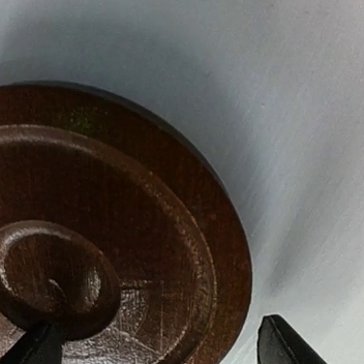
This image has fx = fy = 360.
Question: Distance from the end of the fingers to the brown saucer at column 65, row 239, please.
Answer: about 4.0 cm

